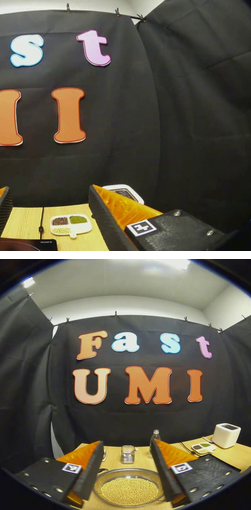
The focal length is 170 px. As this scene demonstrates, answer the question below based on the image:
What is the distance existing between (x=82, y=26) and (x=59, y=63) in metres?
0.380

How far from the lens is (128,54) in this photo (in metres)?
0.984

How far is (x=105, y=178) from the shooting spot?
85.3 centimetres

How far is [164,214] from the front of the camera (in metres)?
0.091

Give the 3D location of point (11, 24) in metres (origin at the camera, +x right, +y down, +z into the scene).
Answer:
(-0.613, -0.739, 0.653)

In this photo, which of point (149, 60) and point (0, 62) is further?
point (149, 60)

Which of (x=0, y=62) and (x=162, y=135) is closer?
(x=0, y=62)

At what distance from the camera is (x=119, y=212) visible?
0.346ft

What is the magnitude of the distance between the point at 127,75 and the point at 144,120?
0.311 meters

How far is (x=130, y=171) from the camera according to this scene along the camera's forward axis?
0.921m

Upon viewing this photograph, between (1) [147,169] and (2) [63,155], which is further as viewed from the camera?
(1) [147,169]

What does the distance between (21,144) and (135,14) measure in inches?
57.33

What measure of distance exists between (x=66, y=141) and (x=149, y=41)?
95.4cm

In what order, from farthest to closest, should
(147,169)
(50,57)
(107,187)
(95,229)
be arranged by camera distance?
(147,169) > (50,57) > (107,187) > (95,229)

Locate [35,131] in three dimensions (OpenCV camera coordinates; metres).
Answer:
(-0.426, 0.036, 0.694)

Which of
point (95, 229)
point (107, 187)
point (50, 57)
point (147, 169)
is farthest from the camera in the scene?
point (147, 169)

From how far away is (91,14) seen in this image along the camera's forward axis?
0.917 metres

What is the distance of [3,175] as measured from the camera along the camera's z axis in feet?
1.992

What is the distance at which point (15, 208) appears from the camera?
562 millimetres

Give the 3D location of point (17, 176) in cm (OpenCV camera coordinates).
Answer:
(-50.2, 30.4, 63.9)

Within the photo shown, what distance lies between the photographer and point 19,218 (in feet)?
1.579

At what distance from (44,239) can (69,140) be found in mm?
541

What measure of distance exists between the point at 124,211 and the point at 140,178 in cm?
89.8
